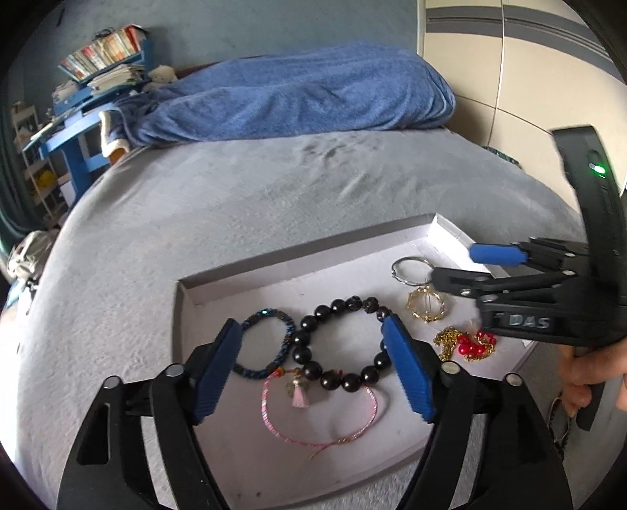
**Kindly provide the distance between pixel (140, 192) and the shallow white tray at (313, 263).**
approximately 45.6cm

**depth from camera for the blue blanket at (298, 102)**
approximately 70.3cm

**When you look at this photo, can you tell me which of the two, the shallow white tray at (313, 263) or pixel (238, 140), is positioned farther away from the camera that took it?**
pixel (238, 140)

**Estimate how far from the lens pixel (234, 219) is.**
approximately 33.0cm

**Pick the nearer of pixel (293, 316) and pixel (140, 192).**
pixel (293, 316)

